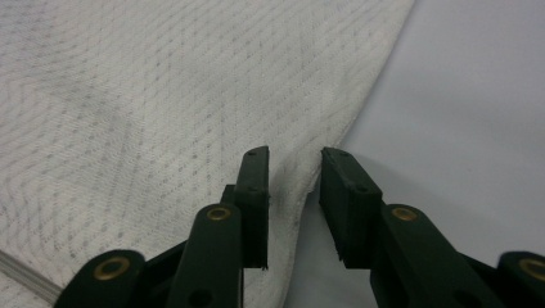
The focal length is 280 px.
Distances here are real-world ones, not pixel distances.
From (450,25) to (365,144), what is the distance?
7.9cm

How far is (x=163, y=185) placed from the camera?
0.483 ft

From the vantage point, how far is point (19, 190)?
155 millimetres

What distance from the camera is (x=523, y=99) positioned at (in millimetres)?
132

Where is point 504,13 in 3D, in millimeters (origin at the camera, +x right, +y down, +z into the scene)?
(119, -72, 143)

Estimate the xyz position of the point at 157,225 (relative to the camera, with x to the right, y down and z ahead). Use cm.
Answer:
(-5.7, 3.6, 13.9)

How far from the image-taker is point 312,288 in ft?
0.43

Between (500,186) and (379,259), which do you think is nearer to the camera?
(379,259)

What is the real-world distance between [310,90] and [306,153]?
41 mm

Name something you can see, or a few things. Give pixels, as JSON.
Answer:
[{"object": "mesh bag", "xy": [160, 96]}]

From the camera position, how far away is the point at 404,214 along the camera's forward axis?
0.07 metres

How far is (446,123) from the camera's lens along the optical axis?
0.14 m

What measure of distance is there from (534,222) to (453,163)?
39 millimetres

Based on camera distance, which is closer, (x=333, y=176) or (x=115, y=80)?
(x=333, y=176)

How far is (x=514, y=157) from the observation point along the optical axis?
127 mm

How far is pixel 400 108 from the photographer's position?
5.51 inches

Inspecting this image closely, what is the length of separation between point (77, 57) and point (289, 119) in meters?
0.14
